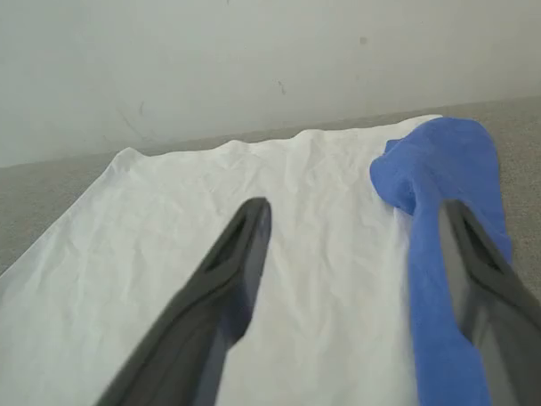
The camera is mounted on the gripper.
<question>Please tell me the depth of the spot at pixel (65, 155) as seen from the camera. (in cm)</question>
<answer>Around 80.1 cm.</answer>
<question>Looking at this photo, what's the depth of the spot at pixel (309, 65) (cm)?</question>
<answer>Around 55.6 cm.</answer>
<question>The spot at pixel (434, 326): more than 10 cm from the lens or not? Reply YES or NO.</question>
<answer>YES.</answer>
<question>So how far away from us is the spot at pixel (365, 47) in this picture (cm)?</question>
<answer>Around 51.7 cm.</answer>
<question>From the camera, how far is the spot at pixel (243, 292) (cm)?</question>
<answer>Around 9.0 cm.</answer>
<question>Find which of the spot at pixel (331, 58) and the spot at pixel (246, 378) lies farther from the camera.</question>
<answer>The spot at pixel (331, 58).</answer>
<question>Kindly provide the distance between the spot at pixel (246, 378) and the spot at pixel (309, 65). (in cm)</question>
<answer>Around 41.3 cm.</answer>
